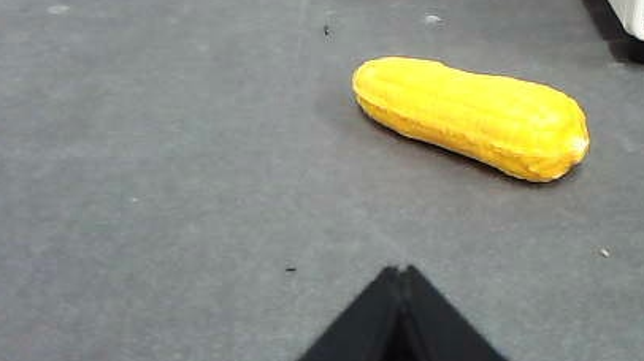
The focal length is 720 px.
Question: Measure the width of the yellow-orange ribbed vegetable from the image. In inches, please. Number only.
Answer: 1.6

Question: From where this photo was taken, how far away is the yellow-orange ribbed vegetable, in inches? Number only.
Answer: 12.9

